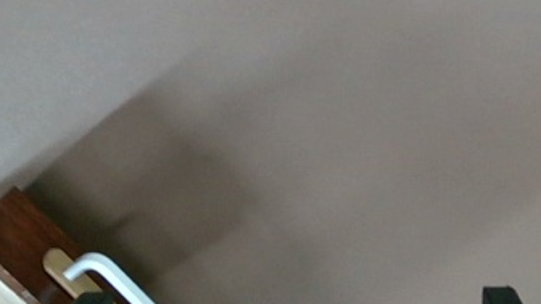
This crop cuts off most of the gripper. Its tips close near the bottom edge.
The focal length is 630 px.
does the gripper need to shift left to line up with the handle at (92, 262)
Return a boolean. true
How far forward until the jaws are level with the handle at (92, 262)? Around 327 mm forward.
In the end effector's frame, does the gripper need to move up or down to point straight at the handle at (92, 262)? You'd move down.
